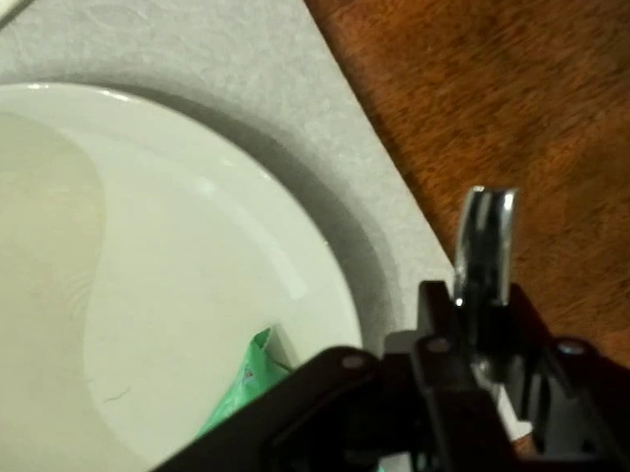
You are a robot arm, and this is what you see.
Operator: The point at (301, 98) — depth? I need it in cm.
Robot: around 22.9 cm
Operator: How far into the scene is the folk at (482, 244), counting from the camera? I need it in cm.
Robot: around 15.4 cm
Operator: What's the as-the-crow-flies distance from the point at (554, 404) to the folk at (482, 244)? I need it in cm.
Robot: around 5.4 cm
